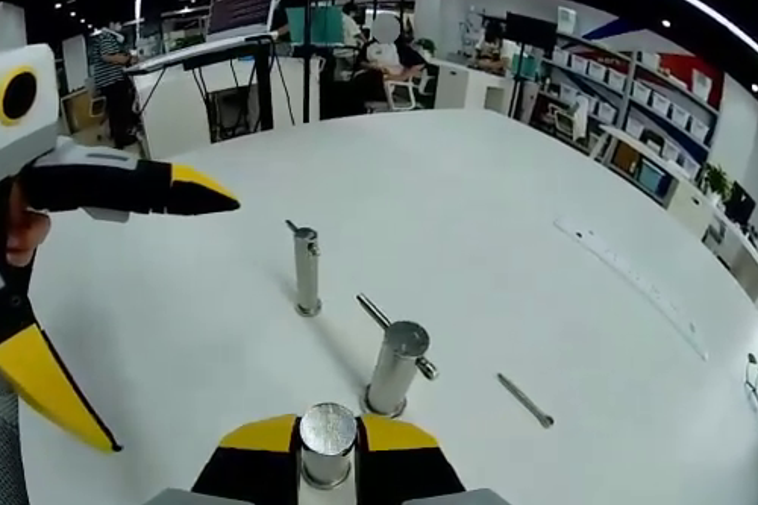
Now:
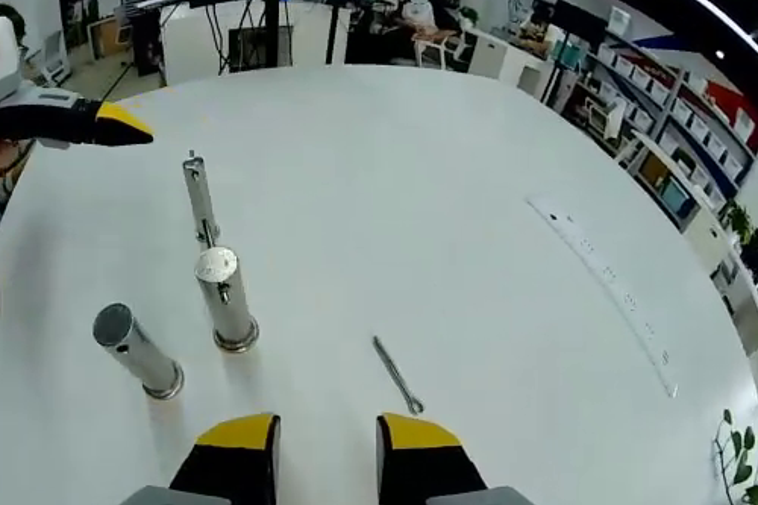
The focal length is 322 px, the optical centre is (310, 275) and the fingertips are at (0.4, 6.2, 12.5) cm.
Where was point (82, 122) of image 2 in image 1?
[151, 187]
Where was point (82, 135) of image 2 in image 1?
[150, 204]
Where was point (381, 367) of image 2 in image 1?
[508, 396]
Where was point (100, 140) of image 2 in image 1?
[174, 209]
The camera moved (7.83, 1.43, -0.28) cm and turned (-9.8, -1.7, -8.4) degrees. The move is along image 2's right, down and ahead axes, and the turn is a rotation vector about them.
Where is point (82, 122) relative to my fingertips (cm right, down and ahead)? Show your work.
Same point in image 1: (151, 187)
Lens distortion: too large to triangulate
Depth ≈ 16.1 cm
Right of the camera ≈ -15.7 cm
Down from the camera ≈ -10.6 cm
From the fingertips = (right, down, depth) - fingertips = (-15.7, -10.6, 16.1) - (0.4, 6.2, 12.5) = (-16.1, -16.8, 3.6) cm
Between the fingers? no
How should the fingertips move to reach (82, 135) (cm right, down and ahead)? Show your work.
Same point in image 1: (150, 204)
Lens distortion: too large to triangulate
Depth ≈ 16.8 cm
Right of the camera ≈ -16.0 cm
Down from the camera ≈ -9.8 cm
From the fingertips = (right, down, depth) - fingertips = (-16.0, -9.8, 16.8) - (0.4, 6.2, 12.5) = (-16.4, -16.0, 4.3) cm
Between the fingers? no
